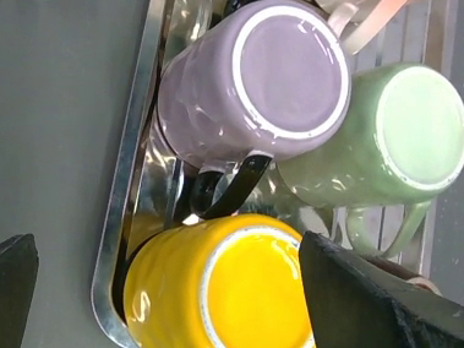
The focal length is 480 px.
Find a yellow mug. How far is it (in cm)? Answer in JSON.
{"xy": [214, 305], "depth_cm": 21.6}
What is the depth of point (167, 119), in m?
0.30
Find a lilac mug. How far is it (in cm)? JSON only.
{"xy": [256, 94], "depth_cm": 23.7}
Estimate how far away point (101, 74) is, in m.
0.30
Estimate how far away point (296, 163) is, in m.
0.31
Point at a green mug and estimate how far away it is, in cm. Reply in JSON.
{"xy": [397, 152], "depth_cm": 26.2}
